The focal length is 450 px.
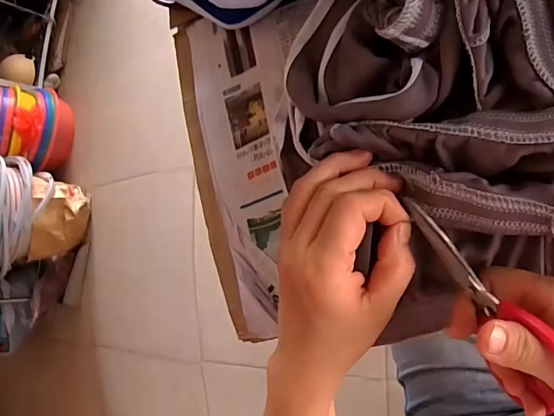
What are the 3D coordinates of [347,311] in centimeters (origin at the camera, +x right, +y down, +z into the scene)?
(3.7, 5.5, 23.3)

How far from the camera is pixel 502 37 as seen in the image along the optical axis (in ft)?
0.70

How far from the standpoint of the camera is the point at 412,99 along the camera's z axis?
236 mm

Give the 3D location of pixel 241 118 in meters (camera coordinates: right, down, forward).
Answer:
(-0.029, -0.069, 0.346)

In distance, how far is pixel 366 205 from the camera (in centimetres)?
22.6

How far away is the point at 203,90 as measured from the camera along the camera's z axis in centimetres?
36.1

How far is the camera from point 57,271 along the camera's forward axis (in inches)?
61.68

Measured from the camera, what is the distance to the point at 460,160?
0.757ft

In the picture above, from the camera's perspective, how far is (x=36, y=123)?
1.43m

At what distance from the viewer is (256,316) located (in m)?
0.32

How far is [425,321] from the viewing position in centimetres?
26.4
